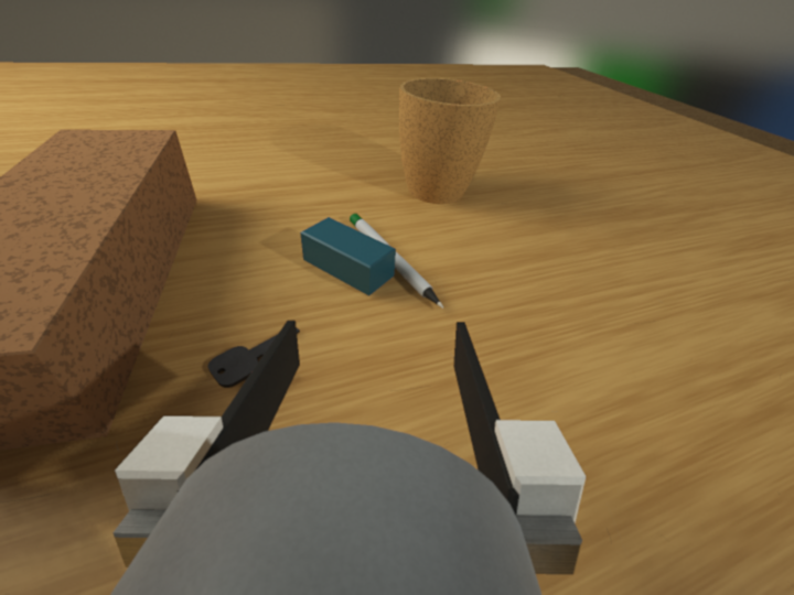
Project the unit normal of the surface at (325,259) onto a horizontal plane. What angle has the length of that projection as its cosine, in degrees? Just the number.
0
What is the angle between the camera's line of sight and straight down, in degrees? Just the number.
48
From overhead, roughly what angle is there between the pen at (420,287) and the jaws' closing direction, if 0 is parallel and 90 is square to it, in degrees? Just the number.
57
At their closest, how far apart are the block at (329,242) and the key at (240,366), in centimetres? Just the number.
5.1
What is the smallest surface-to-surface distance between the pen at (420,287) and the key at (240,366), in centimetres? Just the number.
8.3
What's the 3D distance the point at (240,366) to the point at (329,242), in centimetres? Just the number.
9.8
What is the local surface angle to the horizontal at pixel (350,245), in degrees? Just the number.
0
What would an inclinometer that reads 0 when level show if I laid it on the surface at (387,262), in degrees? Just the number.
89
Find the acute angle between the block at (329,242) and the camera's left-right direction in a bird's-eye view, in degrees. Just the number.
36
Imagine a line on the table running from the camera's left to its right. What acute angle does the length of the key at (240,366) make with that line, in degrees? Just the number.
45
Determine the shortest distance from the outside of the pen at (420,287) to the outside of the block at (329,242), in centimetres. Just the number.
0.4
